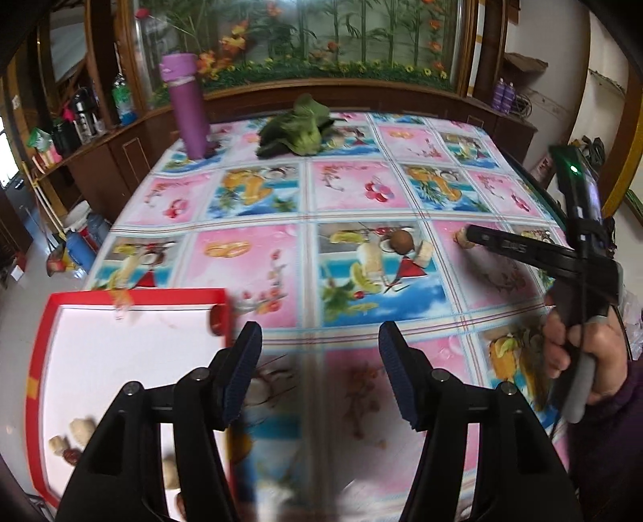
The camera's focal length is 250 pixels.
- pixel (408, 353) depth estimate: 88 millimetres
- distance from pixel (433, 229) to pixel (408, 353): 229 millimetres
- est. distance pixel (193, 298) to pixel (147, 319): 61 millimetres
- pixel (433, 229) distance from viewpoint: 277 millimetres
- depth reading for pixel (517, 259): 139 millimetres
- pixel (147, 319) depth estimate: 196 millimetres
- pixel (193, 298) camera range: 198 millimetres
